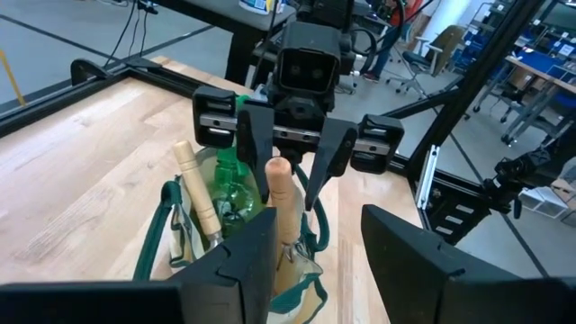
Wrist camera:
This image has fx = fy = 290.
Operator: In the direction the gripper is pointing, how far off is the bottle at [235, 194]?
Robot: About 186 mm
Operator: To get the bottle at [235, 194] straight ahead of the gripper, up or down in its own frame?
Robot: Down
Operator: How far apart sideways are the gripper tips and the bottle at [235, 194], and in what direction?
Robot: Left: 70 mm
